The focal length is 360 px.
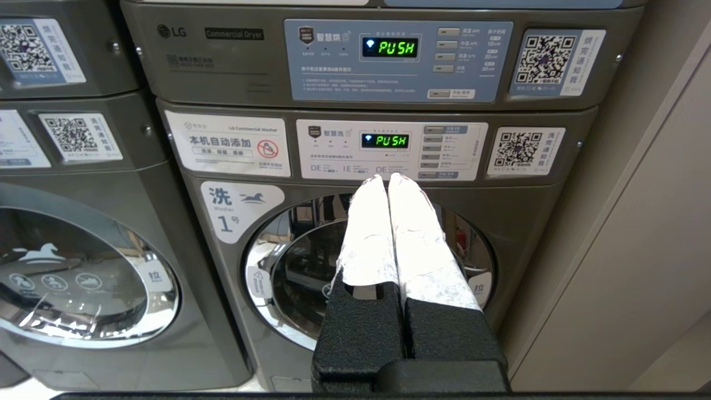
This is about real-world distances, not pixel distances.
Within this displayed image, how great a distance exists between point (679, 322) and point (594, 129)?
1.801 feet

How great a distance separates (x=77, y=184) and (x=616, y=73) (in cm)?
91.7

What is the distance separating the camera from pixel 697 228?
625 mm

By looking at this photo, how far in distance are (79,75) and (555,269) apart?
2.998 ft

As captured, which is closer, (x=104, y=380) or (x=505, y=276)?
(x=505, y=276)

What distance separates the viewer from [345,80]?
48.6cm

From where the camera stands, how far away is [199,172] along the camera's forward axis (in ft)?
2.011

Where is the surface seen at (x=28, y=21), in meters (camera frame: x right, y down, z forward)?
(-0.430, -0.236, 0.481)

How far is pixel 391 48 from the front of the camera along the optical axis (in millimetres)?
459

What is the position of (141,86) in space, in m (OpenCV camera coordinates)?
(-0.337, -0.180, 0.578)

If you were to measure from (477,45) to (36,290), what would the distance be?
106.2cm

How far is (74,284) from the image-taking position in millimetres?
833

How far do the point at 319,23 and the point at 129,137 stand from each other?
1.264 ft

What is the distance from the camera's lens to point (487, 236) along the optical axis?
26.82 inches

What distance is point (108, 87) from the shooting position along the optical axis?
1.793 ft

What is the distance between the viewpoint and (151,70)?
20.27 inches

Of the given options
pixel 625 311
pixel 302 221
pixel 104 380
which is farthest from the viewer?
pixel 104 380

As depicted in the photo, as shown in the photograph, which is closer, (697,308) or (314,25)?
(314,25)

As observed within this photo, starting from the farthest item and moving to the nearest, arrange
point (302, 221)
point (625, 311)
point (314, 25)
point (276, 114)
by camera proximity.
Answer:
point (625, 311), point (302, 221), point (276, 114), point (314, 25)

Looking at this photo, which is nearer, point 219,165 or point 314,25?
point 314,25

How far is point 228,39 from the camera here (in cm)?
46.5

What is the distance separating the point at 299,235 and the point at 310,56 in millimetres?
342

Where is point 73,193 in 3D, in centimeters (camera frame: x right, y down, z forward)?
(-51.2, -1.1, 66.2)
